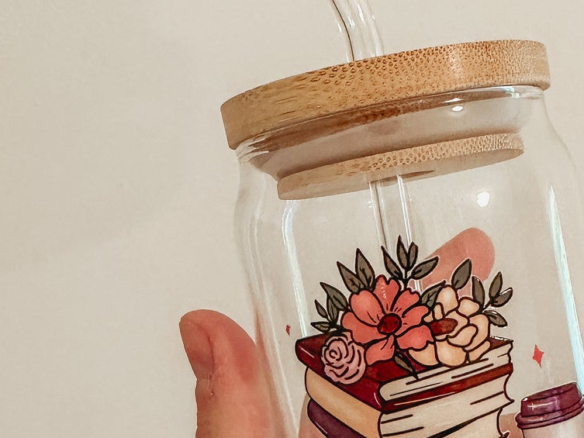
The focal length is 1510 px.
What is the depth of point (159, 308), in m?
0.434
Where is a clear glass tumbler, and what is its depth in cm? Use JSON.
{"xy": [444, 394], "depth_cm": 29.6}
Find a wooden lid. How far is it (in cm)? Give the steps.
Pixel: (379, 86)
Endpoints: (223, 119), (547, 50)
Span in the image = √((547 − 223)² + (119 − 50)²) = 331 px
Real span ≈ 6.3 cm
Depth = focal length × real span ÷ span in the image = 1510 × 6.3 ÷ 331 = 28.7 cm
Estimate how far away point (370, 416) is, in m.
0.300
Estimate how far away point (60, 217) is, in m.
0.430
